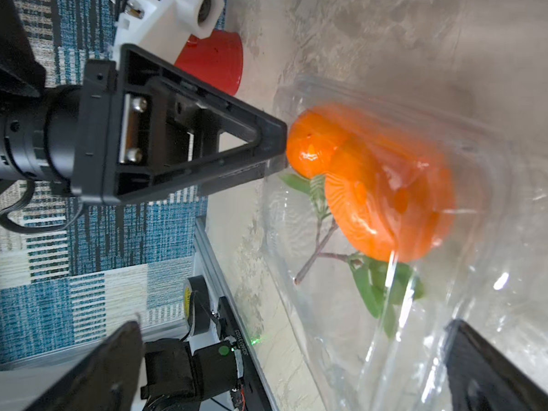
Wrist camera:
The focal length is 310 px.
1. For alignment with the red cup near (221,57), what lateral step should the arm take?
My estimate is 0.107m left.
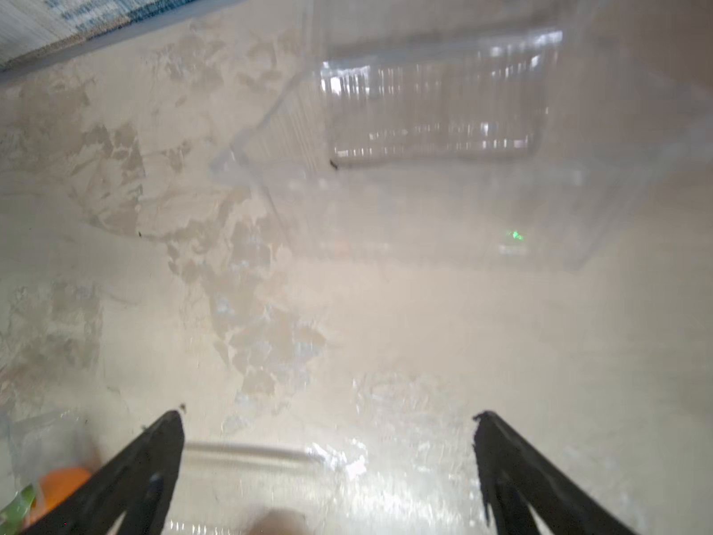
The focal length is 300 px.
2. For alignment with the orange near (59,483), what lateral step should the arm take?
My estimate is 0.234m left.
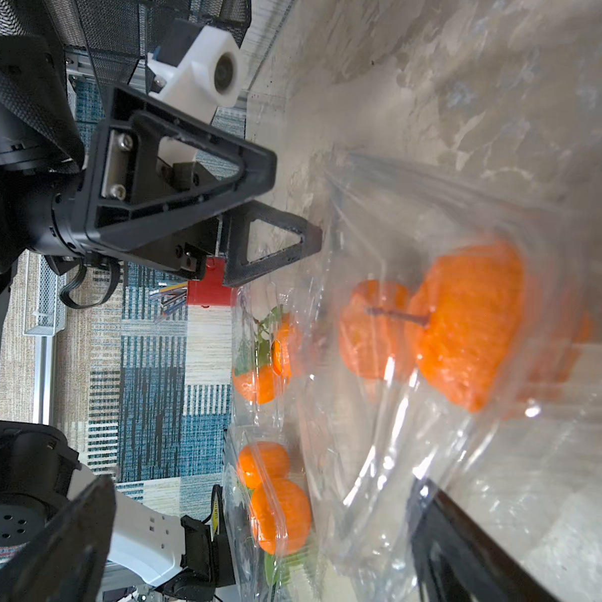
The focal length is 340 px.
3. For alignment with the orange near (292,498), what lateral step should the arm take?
My estimate is 0.029m right.
